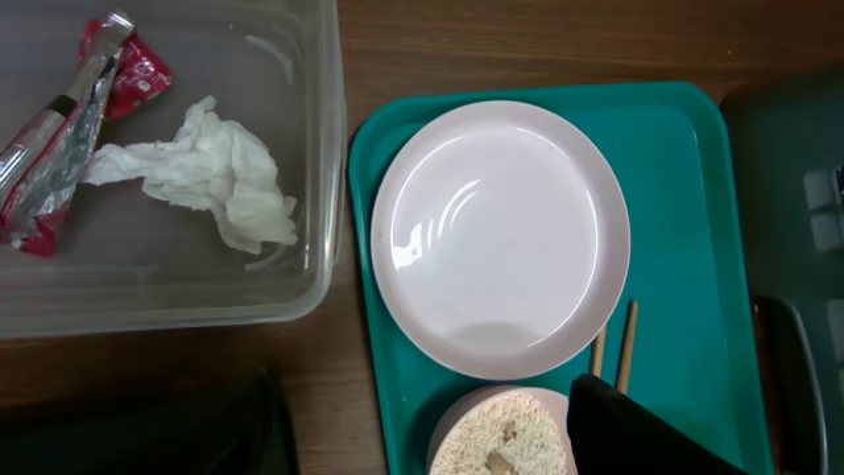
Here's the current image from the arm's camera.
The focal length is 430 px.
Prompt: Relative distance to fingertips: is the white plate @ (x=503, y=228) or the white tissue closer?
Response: white tissue

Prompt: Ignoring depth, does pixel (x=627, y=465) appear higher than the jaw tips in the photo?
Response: no

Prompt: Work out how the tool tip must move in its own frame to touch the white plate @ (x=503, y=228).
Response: right 0.056 m / down 0.055 m / forward 0.204 m

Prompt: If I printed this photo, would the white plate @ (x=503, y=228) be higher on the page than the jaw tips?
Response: yes

